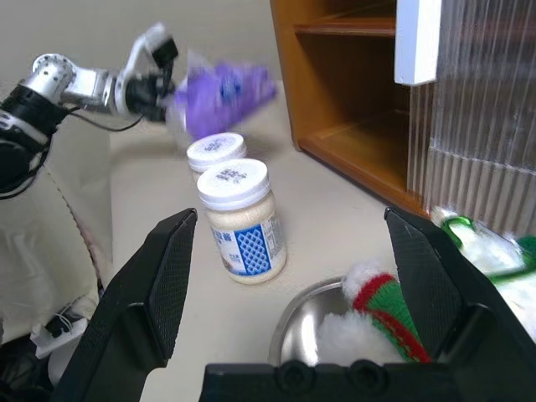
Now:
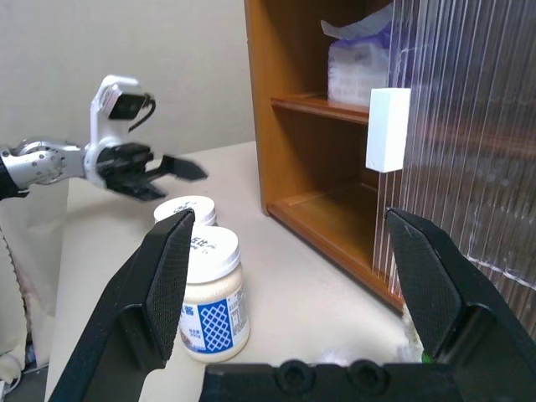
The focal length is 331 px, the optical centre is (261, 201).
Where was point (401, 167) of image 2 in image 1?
[434, 78]
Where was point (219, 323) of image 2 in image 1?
[255, 247]
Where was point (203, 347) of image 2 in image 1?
[243, 270]
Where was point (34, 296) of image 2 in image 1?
[97, 247]
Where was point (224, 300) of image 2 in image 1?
[258, 225]
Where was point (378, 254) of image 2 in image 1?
[412, 176]
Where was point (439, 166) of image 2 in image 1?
[476, 69]
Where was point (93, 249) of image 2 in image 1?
[138, 195]
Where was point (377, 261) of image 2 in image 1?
[411, 183]
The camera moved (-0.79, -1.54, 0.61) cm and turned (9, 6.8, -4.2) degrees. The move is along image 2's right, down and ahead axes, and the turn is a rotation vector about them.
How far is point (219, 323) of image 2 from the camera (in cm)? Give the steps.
Same point in image 1: (255, 247)
Lens distortion: small
Corrected for the turn = (255, 247) rotated by (-9, -6.8, 4.2) degrees = (209, 300)
Disparity in y = 300 − 323 = -23 px
Pixels from centre = 300 − 201 = 99 px
Depth = (focal length × move down − pixels from centre × move ahead) / disparity = (331 × (-1.54) − 99 × 0.61) / (-23) = (-509.74 − 60.39) / (-23) = -570.13 / (-23) = 24.8 cm
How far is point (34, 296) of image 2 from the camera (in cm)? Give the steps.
Same point in image 1: (97, 247)
Lens distortion: small
Corrected for the turn = (97, 247) rotated by (-9, -6.8, 4.2) degrees = (33, 292)
Disparity in y = 292 − 296 = -4 px, too small to triangulate
Depth by eye ≈ 110.0 cm
